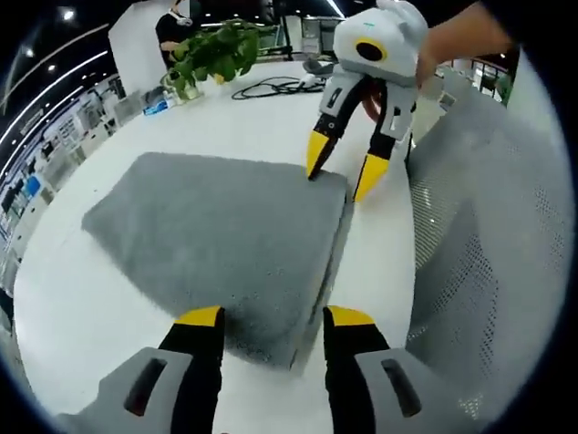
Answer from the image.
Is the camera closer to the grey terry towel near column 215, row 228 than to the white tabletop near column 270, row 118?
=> Yes.
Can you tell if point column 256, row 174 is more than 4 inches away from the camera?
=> Yes.
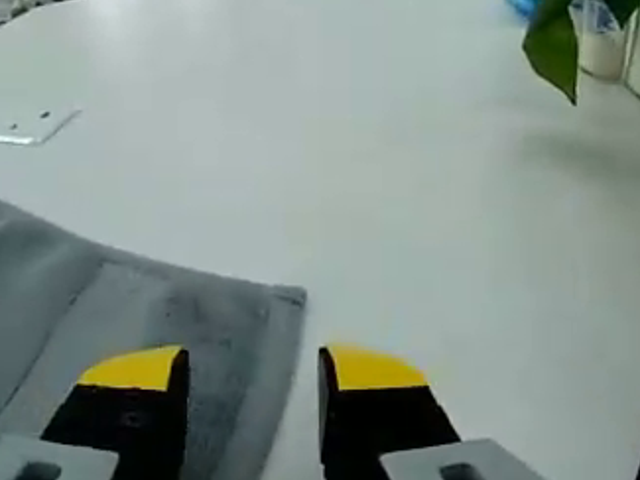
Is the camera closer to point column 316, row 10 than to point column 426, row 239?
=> No.
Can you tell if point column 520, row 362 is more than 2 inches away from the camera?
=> Yes.
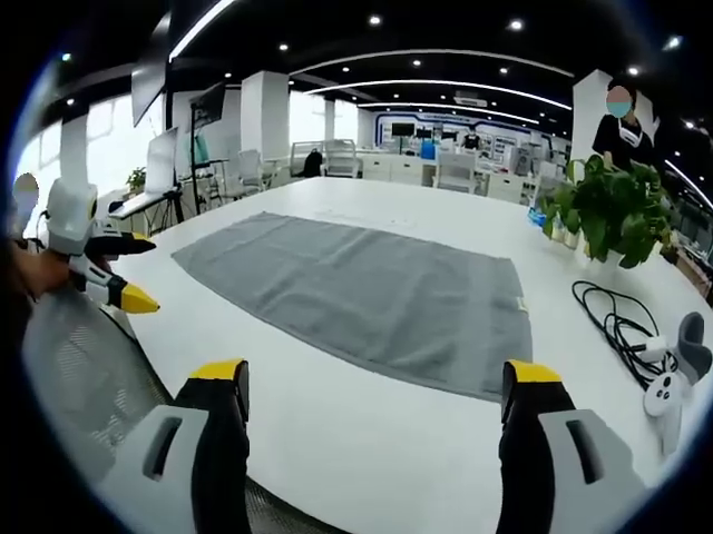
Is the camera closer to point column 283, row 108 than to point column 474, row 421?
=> No.
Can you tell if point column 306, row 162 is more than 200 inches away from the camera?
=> No.
